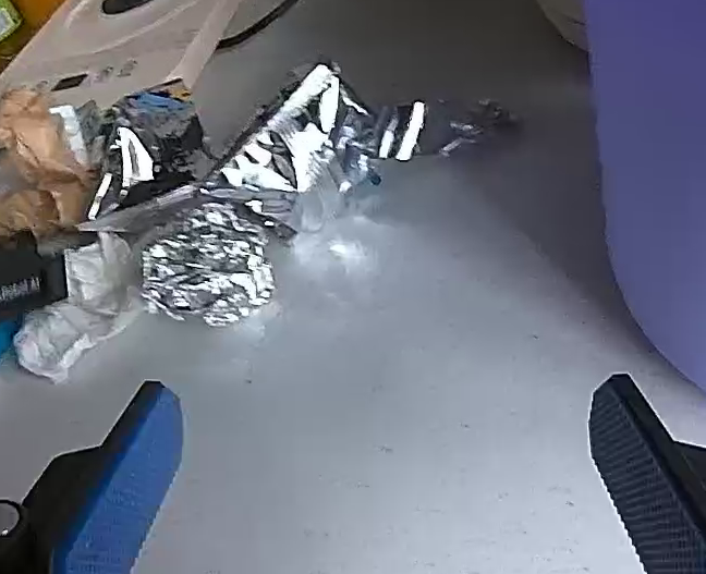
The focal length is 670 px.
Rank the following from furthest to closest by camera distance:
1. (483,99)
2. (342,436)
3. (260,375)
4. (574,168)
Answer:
(483,99) → (574,168) → (260,375) → (342,436)

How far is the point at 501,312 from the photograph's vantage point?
0.229 m

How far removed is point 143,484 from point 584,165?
220mm

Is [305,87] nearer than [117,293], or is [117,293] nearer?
[305,87]

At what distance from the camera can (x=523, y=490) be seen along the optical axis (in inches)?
7.41

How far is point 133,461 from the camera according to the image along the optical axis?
9.8cm

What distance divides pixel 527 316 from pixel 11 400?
8.31 inches

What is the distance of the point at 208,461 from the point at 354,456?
0.051 metres

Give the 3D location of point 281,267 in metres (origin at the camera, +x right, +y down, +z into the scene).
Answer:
(-0.028, -0.008, 0.267)

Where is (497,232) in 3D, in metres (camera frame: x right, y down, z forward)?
(0.055, -0.020, 0.250)

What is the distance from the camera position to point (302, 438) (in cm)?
21.8

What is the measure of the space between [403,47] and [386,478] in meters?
0.236

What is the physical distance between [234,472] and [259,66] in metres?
0.242

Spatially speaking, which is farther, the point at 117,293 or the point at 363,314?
the point at 117,293

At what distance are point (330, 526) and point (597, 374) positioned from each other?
9.6 centimetres

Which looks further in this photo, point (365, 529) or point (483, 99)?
point (483, 99)

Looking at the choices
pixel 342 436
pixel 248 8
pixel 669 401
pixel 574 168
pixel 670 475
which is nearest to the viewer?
pixel 670 475

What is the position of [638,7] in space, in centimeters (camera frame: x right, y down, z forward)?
(5.0, -4.8, 10.3)

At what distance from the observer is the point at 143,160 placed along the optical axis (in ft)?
0.915

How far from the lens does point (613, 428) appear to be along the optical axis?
10.5 cm

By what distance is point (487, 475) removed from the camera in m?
0.194

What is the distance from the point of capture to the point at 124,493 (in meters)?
0.094

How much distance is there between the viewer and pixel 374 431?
21.3cm
